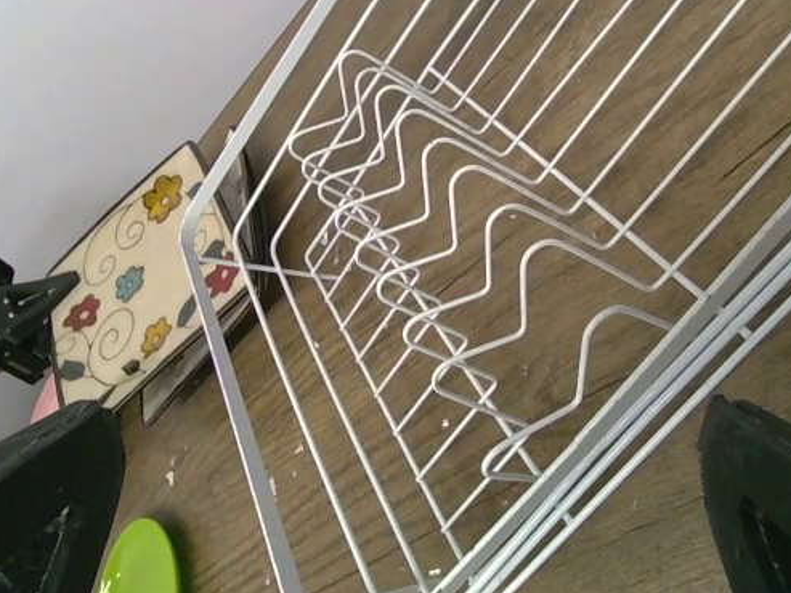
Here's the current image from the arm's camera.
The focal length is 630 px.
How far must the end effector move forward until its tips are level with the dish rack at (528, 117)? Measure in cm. 30
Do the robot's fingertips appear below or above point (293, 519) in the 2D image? above
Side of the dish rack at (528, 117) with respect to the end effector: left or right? right
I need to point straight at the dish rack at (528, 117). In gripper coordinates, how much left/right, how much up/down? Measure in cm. 7 right; 4 down
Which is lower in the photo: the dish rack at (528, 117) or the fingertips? the fingertips
